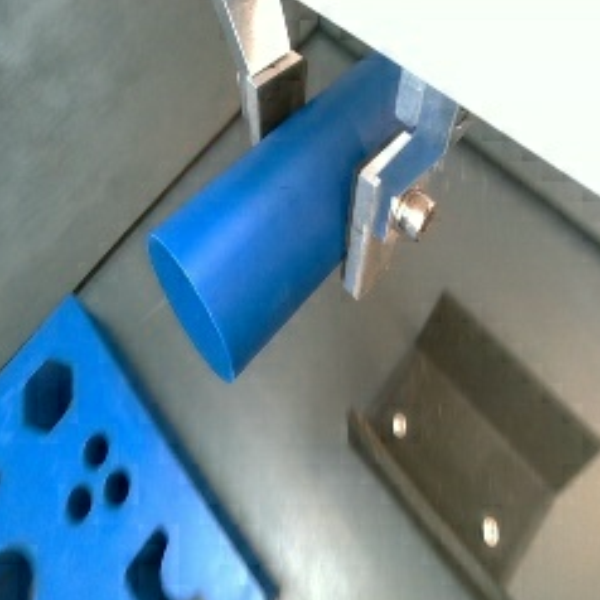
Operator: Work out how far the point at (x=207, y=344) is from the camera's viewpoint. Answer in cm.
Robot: Approximately 12.1 cm.
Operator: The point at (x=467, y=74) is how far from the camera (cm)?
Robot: Around 7.0 cm.
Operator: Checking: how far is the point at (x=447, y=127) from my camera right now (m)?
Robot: About 0.104 m.
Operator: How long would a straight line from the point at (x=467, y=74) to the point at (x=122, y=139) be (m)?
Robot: Just about 0.357 m.
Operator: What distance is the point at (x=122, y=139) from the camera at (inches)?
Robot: 14.1 in.
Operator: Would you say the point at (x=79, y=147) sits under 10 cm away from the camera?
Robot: No
